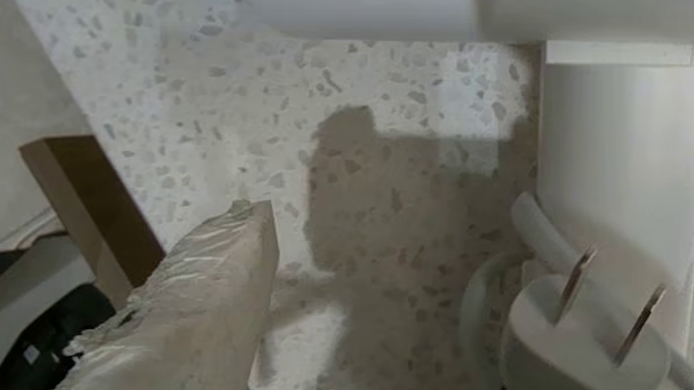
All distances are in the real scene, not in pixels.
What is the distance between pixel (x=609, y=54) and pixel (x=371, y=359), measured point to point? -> A string stretched from pixel (x=609, y=54) to pixel (x=371, y=359) would measure 10.9 cm.
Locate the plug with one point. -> (x=579, y=363)
